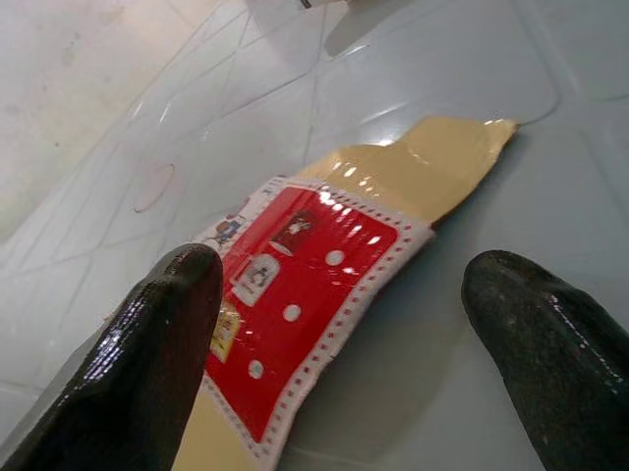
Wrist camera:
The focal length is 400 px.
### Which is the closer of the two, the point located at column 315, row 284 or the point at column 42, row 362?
point located at column 315, row 284

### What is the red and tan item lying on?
It is lying on a pale grey surface with tile-like lines.

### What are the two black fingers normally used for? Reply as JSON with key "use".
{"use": "gripping objects"}

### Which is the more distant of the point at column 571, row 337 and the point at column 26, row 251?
point at column 26, row 251

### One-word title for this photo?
Wrapper

